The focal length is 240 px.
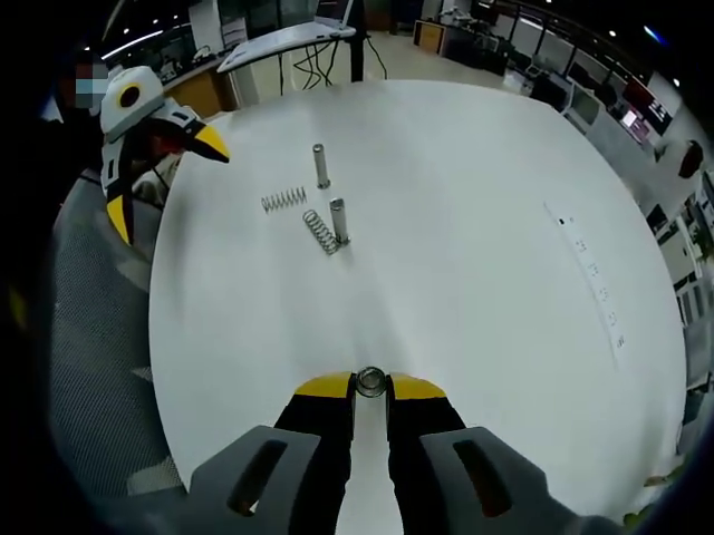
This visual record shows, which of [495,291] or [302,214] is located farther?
[302,214]

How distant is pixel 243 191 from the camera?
271mm

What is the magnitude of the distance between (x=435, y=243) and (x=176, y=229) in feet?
1.11

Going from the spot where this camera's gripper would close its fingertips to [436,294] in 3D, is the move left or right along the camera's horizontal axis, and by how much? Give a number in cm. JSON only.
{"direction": "right", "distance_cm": 6.3}

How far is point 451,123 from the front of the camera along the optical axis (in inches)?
13.84

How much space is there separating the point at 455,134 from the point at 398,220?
0.23 m

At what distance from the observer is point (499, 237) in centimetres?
24.6

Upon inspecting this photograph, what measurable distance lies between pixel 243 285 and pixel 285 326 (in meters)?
0.06

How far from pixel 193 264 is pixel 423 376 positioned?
0.27 m

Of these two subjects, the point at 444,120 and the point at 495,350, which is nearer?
the point at 495,350

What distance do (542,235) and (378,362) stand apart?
268mm

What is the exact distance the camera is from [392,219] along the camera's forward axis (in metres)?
0.25

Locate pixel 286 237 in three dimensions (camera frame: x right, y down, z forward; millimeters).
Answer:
(-84, -37, 239)

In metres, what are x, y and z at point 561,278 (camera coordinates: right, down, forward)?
(0.250, 0.006, 0.226)

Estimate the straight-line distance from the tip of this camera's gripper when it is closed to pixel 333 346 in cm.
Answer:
7.7

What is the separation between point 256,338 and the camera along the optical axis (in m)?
0.20

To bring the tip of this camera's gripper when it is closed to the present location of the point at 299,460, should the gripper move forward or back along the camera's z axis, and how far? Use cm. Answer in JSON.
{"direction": "back", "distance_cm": 8.1}

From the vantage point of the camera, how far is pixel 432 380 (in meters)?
0.18

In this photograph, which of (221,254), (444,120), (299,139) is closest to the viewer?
(221,254)

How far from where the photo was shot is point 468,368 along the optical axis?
0.19 meters

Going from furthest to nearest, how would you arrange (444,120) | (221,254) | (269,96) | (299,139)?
(269,96) > (444,120) > (299,139) > (221,254)

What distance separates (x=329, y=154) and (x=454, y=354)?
29.2 centimetres

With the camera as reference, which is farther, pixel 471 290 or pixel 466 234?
pixel 466 234

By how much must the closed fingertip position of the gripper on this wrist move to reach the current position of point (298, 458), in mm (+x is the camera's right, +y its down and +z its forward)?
(-21, -14, -80)

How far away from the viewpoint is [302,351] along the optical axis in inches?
7.56

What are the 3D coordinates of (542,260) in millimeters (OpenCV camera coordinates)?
(221, -16, 236)

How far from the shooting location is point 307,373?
0.603 feet
